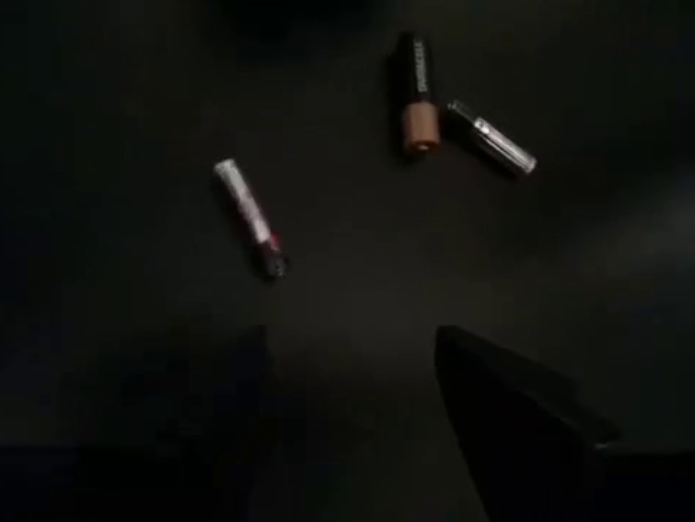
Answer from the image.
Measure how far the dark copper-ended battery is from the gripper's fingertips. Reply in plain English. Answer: 12.4 cm away.
